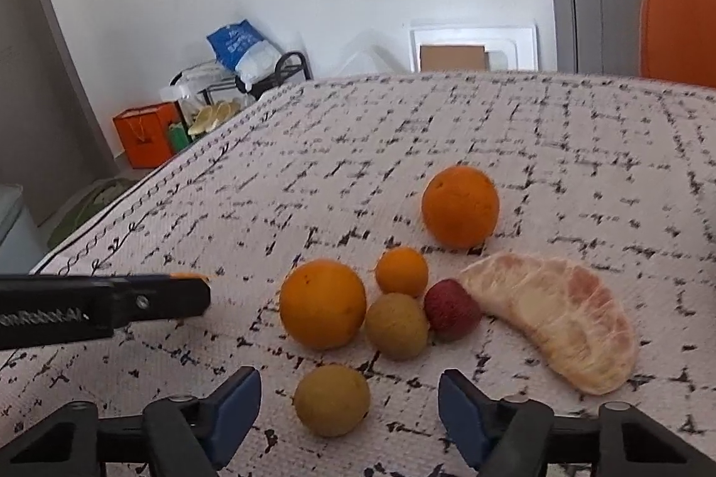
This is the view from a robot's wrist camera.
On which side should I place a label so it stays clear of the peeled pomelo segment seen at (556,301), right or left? left
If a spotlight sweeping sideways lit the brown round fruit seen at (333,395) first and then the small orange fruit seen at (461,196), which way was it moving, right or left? right
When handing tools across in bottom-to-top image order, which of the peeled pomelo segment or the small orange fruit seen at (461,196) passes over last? the small orange fruit
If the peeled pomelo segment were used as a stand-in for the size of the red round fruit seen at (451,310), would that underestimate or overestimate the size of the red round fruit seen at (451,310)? overestimate
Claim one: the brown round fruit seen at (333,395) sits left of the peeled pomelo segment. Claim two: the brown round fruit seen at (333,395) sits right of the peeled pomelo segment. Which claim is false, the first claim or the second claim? the second claim
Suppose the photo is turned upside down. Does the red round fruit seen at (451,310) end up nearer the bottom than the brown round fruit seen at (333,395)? yes
